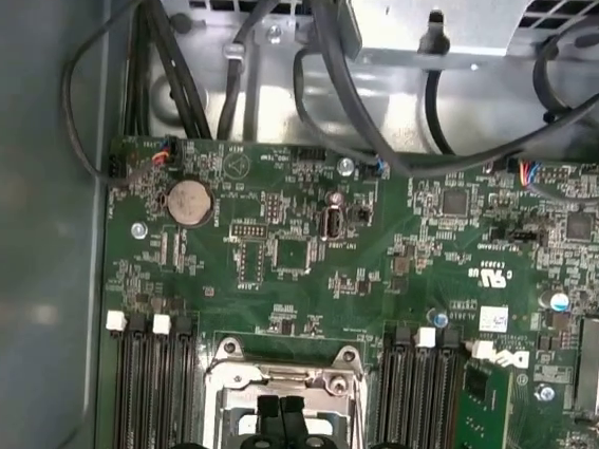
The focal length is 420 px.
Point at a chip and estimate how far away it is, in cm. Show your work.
Pixel: (454, 199)
Edges: (454, 189), (454, 216)
Apparent size = 216 − 189 = 27 px
Actual size ≈ 1.2 cm
Distance = focal length × actual size / apparent size = 420 × 1.2 / 27 = 18.7 cm
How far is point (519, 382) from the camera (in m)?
0.195
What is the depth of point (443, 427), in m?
0.193
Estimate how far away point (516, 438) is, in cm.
19.5
